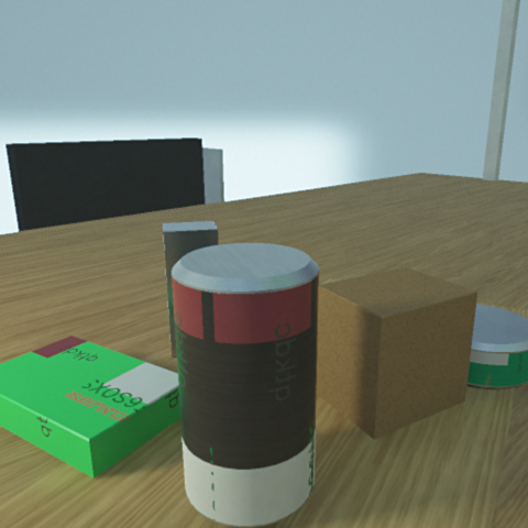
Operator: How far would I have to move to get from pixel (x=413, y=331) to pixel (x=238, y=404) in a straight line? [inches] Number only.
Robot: 5
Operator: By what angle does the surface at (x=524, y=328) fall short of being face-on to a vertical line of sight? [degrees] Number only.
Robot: 0
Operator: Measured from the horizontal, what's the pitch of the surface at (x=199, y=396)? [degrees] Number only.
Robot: 90
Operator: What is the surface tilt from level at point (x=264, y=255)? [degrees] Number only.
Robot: 0
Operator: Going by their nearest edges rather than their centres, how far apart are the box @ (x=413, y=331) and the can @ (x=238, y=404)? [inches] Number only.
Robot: 2
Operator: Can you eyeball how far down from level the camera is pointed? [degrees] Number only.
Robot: 16
